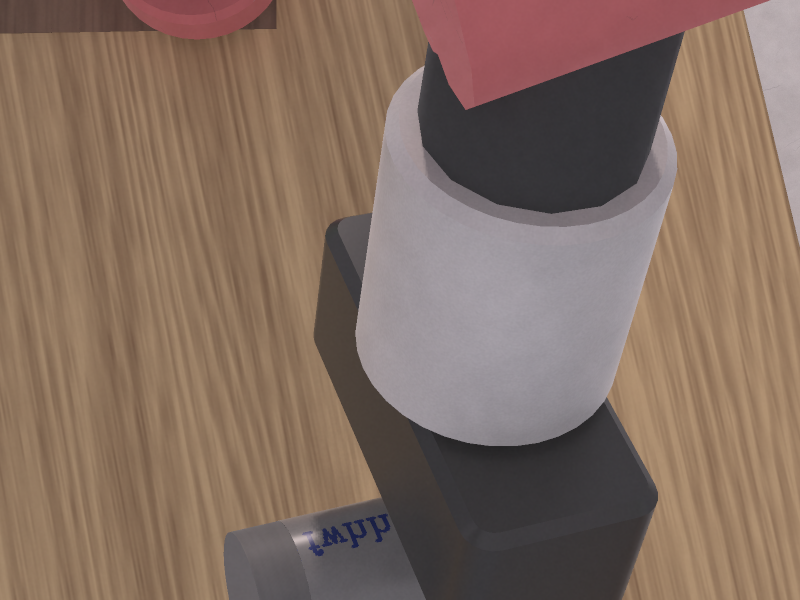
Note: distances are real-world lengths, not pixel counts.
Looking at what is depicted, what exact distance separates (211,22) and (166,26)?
0.03 metres

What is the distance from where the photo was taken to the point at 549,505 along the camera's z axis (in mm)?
464

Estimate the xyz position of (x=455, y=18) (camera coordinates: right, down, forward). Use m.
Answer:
(0.011, -0.056, 0.363)

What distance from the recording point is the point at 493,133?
0.41 metres

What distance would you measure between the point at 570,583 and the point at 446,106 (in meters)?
0.14

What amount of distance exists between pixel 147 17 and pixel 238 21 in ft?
0.16

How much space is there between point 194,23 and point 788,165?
0.82m

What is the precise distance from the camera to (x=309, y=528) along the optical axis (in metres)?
0.55

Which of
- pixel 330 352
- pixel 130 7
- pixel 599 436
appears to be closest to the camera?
pixel 599 436

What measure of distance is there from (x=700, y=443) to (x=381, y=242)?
536 millimetres

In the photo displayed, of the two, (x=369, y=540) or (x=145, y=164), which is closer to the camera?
(x=369, y=540)

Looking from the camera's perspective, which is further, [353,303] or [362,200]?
[362,200]

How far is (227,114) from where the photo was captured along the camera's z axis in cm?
97.7

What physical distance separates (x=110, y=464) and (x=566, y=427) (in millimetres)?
516

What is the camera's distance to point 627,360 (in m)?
0.96

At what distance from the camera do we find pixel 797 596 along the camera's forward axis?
0.94 meters

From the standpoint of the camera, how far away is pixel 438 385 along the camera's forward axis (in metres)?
0.46

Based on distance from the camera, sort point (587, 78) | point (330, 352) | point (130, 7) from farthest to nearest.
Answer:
point (130, 7), point (330, 352), point (587, 78)

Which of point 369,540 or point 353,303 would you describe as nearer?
point 353,303

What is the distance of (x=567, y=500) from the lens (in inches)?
18.35

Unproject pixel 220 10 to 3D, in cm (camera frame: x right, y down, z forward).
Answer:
(-9.3, -15.0, 94.8)

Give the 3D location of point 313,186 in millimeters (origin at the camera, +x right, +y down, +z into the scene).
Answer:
(-46, -60, 972)

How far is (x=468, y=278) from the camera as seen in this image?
0.43 meters
